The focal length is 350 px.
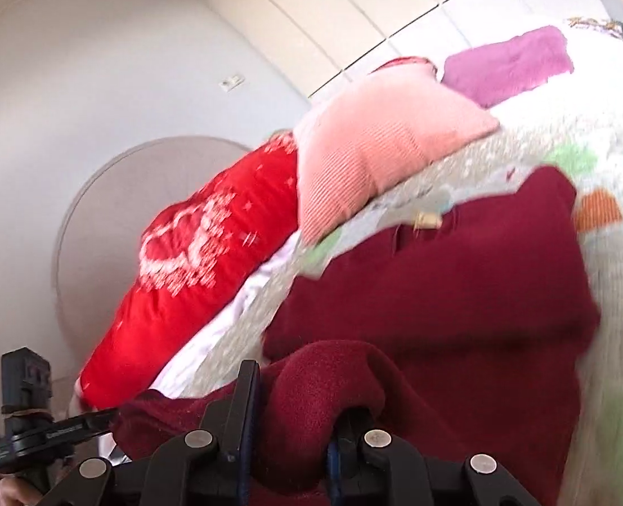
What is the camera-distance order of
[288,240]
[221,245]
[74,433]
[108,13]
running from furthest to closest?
1. [108,13]
2. [288,240]
3. [221,245]
4. [74,433]

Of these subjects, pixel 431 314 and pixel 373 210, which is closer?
pixel 431 314

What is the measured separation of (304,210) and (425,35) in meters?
1.673

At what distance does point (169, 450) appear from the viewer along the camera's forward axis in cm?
6.6

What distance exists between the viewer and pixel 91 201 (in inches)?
56.49

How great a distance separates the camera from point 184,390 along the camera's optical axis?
565 millimetres

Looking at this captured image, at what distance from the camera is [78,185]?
142.0 centimetres

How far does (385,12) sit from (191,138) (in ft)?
4.481

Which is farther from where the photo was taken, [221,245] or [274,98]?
[274,98]

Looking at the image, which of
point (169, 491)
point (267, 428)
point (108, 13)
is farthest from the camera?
point (108, 13)

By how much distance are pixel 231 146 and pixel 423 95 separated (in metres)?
1.635

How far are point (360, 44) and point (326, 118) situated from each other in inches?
65.00

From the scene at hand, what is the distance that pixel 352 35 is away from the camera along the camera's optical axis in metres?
1.882

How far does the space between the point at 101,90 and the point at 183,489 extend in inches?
83.17

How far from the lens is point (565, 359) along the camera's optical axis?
0.568 feet

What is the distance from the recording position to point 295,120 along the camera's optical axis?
2.380m

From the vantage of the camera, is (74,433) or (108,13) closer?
(74,433)

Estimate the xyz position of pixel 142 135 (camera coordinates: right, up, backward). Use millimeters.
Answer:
(-906, 665, -1673)

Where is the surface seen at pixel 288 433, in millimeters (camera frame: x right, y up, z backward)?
(-5, -48, -83)

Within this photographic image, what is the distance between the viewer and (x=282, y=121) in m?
2.307

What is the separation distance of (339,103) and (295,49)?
1871mm

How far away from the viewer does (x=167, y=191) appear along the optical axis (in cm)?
168.7

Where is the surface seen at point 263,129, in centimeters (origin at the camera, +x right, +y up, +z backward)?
(-30.1, 82.0, -218.6)
